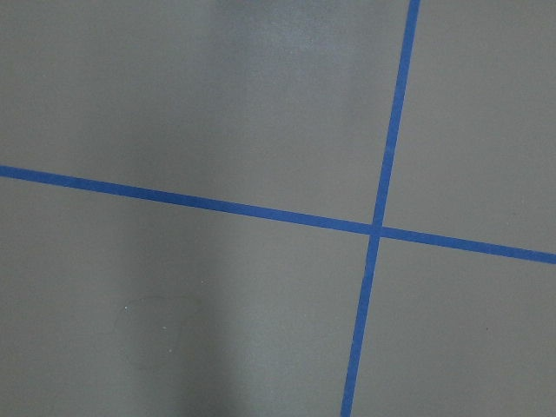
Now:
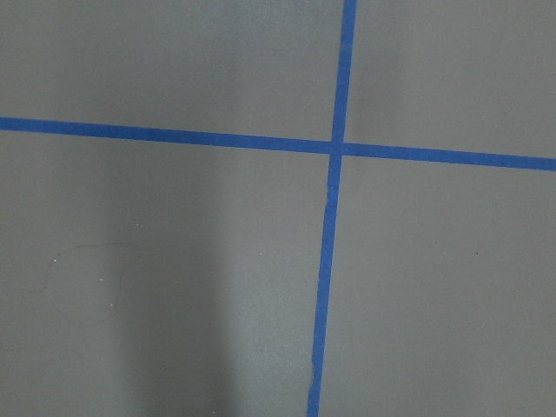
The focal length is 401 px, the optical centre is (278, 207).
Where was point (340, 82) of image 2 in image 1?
[383, 177]
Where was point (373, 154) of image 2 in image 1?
[406, 238]
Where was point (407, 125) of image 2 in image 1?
[434, 216]
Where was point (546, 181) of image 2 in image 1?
[546, 271]
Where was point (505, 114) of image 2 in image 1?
[514, 213]
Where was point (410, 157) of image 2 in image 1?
[436, 243]
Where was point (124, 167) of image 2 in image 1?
[197, 232]
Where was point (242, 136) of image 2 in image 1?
[299, 215]
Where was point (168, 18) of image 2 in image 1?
[248, 115]
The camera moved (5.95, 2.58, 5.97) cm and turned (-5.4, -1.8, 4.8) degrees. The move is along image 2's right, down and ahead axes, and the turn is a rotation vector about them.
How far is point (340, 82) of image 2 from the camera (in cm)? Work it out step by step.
In image 1: (383, 177)
Lens distortion: small
Without the rotation = (383, 177) rotated by (5.4, 1.8, -4.8) degrees = (393, 129)
Disparity in x = 393 - 340 = 53 px
Pixels from centre = 393 - 278 = 115 px
Depth = (focal length · move right - pixels from centre · move ahead) / disparity = (401 · 5.95 - 115 · 5.97) / 53 = (2385.95 - 686.55) / 53 = 1699.4 / 53 = 32.1 cm
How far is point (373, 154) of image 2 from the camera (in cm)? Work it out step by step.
In image 1: (406, 238)
Lens distortion: small
Without the rotation = (406, 238) rotated by (5.4, 1.8, -4.8) degrees = (420, 189)
Disparity in x = 420 - 373 = 47 px
Pixels from centre = 420 - 278 = 142 px
Depth = (focal length · move right - pixels from centre · move ahead) / disparity = (401 · 5.95 - 142 · 5.97) / 47 = (2385.95 - 847.74) / 47 = 1538.21 / 47 = 32.7 cm
